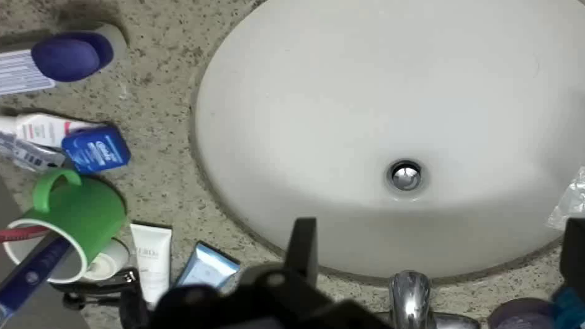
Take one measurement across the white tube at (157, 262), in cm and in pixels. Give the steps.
Actual span ≈ 3.8 cm
Edge pixels: (137, 266), (169, 260)
Span in pixels = sqrt((169 - 137)^2 + (266 - 260)^2) = 33 px
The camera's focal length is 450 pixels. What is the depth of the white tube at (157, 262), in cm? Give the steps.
Depth = focal length * actual span / span in pixels = 450 * 3.8 / 33 = 51.8 cm
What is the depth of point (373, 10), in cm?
37.2
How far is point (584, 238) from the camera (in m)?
0.14
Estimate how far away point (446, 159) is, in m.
0.47
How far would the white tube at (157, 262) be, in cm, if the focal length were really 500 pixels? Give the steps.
Depth = focal length * actual span / span in pixels = 500 * 3.8 / 33 = 57.6 cm
